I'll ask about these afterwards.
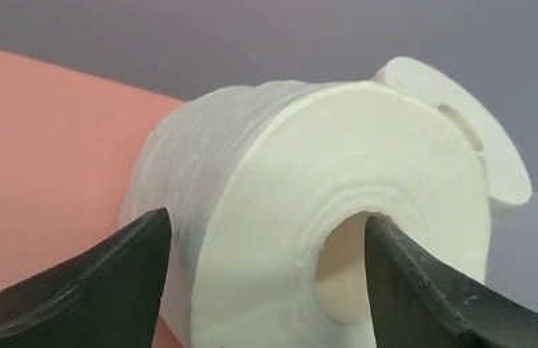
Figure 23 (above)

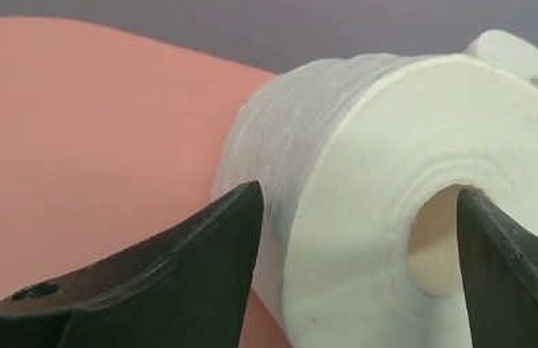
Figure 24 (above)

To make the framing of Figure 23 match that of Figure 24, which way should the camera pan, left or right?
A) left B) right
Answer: A)
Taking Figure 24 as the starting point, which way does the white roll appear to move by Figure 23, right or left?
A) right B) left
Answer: B)
